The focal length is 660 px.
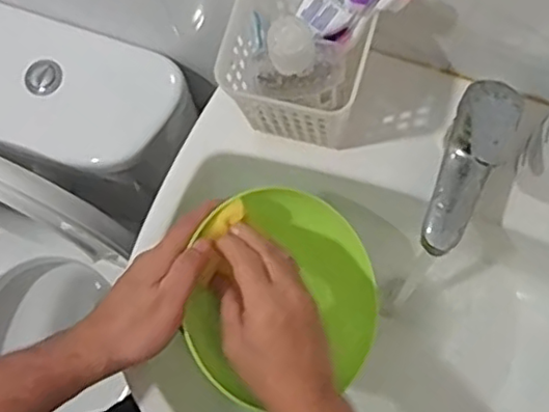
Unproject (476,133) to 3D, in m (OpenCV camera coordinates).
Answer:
(0.147, -0.053, 0.482)

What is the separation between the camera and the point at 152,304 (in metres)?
0.501

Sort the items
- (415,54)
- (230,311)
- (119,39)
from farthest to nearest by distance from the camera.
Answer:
(119,39)
(415,54)
(230,311)

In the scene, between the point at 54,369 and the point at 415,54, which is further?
the point at 415,54

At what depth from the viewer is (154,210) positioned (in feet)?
1.964

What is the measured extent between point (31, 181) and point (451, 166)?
483 mm

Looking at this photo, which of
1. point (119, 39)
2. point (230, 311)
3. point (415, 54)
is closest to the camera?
point (230, 311)

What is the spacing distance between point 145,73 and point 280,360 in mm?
593

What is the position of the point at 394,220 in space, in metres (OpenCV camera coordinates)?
(0.125, 0.015, 0.690)

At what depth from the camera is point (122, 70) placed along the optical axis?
3.117 feet

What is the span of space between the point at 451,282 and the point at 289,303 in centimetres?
25.1

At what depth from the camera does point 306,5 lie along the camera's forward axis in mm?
509

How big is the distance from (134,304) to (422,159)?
0.273 meters

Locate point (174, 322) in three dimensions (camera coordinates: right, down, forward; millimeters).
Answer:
(-76, 89, 509)

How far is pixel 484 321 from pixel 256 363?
0.913ft

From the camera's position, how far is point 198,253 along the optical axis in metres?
0.527

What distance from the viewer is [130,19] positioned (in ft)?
2.931

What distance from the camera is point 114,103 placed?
0.972 meters

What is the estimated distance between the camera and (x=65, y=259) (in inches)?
46.35

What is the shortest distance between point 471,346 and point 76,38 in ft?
2.124

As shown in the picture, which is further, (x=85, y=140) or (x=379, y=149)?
(x=85, y=140)

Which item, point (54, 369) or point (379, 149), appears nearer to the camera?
point (54, 369)

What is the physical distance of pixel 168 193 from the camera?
1.976 ft
